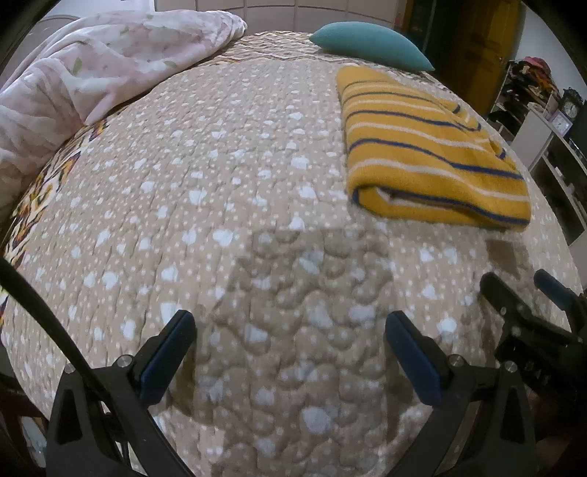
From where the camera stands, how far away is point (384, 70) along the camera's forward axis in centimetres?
45.7

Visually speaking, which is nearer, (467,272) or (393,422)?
(393,422)

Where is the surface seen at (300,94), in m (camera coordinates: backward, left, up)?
(-0.286, -0.014, 0.231)

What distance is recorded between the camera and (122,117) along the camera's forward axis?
268 millimetres

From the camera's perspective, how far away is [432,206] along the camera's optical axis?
0.149 m

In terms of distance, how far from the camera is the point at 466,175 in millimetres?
137

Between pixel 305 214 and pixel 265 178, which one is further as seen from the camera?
pixel 265 178

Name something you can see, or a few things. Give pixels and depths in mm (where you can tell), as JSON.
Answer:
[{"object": "pink floral duvet", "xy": [91, 72]}, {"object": "garment", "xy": [426, 150], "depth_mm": 141}]

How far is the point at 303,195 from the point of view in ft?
0.561

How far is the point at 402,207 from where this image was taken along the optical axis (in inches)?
6.03

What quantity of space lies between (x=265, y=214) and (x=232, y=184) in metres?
0.044

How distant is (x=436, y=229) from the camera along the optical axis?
6.17 inches

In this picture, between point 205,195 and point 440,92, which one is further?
point 440,92

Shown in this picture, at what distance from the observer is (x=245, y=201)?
16.7 centimetres

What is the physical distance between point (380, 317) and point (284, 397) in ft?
0.233

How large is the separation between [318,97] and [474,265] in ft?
0.977

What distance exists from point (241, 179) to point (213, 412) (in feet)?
0.556

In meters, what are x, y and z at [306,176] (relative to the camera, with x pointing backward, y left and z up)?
(-0.183, -0.013, 0.059)
